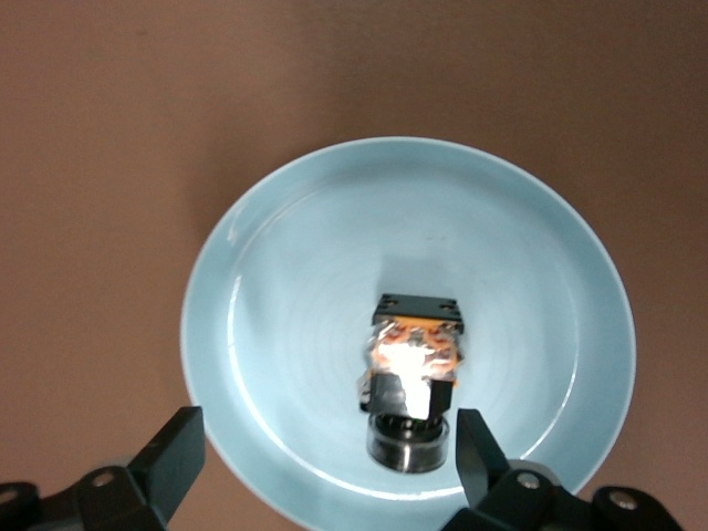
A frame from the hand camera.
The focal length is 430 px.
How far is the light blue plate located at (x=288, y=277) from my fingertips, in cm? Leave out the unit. 6.8
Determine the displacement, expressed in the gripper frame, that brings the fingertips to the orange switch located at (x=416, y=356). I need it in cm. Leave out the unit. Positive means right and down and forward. [3.3, -2.9, 0.3]
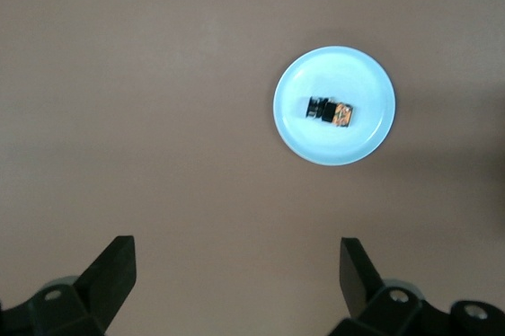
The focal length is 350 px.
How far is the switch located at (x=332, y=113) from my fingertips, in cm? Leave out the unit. 39.6
